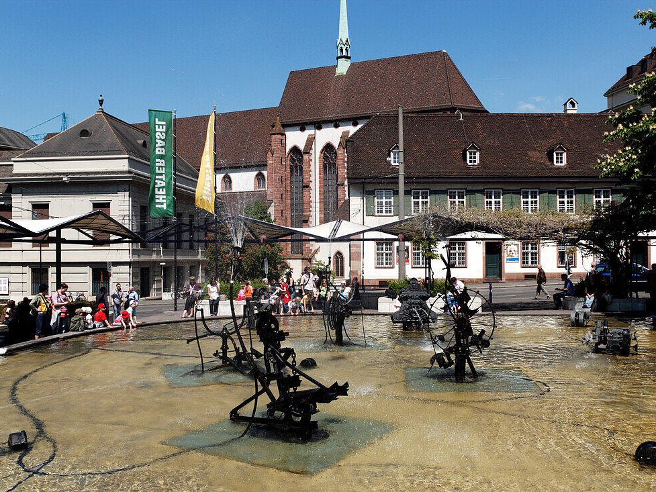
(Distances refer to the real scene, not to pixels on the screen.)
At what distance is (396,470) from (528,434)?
1951 mm

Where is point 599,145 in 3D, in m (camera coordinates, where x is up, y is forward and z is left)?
(7.87, 46.69, -21.25)

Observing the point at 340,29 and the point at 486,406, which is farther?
the point at 340,29

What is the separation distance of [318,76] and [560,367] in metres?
61.8

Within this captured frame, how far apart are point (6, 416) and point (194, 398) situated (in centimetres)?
251

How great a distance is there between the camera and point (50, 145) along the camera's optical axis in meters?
41.9

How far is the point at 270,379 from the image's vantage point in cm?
746

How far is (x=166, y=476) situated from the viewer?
19.5 ft

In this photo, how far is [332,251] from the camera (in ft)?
186

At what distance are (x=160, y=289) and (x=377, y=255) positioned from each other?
16.2 meters

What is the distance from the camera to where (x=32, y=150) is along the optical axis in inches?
1632

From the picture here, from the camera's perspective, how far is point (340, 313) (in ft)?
46.4

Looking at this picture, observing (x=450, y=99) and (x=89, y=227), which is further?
(x=450, y=99)

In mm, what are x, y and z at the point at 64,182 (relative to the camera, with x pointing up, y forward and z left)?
(4222, 39960, 17453)

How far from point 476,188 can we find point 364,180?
854 centimetres

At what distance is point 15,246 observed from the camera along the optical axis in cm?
4107

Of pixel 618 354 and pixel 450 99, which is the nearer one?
pixel 618 354

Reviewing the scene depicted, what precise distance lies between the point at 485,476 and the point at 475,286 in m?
36.7

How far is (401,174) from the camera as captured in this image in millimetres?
24637

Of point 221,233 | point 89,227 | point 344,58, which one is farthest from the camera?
point 344,58

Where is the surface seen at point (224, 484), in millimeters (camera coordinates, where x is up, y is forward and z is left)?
(-2275, 5731, 983)

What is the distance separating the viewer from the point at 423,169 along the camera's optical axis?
46.0 metres

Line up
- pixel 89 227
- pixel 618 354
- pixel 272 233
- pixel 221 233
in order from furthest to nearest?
pixel 221 233
pixel 272 233
pixel 89 227
pixel 618 354
